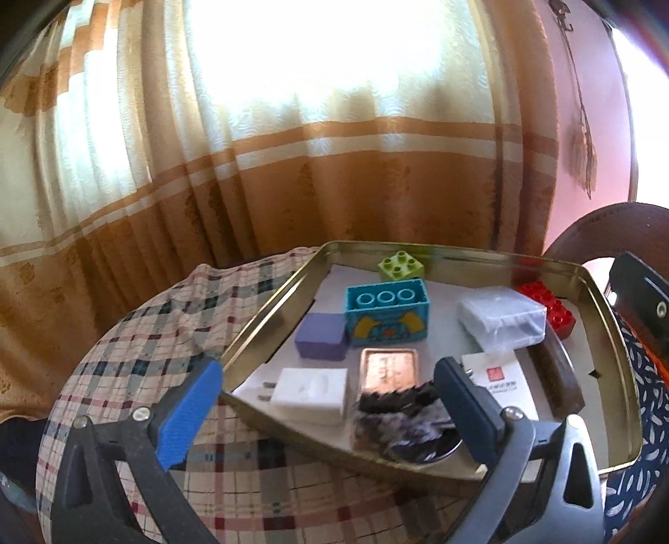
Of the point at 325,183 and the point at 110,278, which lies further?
the point at 110,278

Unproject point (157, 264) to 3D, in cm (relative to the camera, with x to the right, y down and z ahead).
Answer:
(-56.0, -7.3, 70.5)

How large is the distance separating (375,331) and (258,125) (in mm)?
464

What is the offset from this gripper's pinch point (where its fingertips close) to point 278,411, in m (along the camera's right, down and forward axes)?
(-0.032, 0.048, 0.022)

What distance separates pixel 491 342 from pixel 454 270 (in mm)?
108

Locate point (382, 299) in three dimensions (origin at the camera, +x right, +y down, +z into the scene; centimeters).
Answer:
(4.4, 1.1, 19.9)

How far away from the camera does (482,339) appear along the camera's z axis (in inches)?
5.75

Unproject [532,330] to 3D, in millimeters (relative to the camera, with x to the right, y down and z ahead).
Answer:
(140, 30, 131)

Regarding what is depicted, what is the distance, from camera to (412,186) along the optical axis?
1.398ft

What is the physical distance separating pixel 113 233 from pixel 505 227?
114.6cm

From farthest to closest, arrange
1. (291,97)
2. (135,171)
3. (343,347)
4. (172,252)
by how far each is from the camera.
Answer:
1. (172,252)
2. (135,171)
3. (291,97)
4. (343,347)

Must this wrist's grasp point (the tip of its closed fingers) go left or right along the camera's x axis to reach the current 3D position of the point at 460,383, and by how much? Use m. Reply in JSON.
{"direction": "right", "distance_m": 0.051}

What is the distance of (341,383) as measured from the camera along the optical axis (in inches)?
6.23

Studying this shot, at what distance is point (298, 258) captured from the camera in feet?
1.183

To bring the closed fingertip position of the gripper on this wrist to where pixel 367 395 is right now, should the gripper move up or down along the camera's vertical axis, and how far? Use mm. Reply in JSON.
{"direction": "down", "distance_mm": 22}

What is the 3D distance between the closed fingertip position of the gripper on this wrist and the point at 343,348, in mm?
70

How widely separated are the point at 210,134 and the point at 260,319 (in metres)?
0.481

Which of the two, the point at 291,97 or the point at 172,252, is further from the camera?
the point at 172,252

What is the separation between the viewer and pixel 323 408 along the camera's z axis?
14.4cm

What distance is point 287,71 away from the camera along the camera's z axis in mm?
373

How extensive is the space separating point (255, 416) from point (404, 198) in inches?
16.74

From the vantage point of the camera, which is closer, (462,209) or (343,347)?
(343,347)

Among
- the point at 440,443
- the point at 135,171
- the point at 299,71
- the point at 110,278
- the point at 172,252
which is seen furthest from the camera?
the point at 110,278

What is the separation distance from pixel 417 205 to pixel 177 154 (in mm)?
553

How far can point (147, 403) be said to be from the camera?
18.8 centimetres

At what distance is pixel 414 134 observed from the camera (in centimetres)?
38.4

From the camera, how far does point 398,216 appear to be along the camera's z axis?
45.7 centimetres
